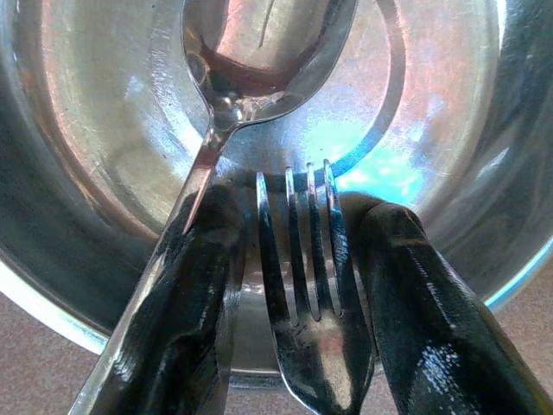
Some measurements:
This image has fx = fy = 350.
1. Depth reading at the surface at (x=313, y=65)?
10.8 cm
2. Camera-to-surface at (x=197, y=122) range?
10.5 cm
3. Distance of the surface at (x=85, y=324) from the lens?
8.1 cm
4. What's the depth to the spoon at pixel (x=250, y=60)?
10.3 cm
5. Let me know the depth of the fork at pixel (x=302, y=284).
9.2 cm
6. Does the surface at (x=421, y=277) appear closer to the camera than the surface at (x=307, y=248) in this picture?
Yes
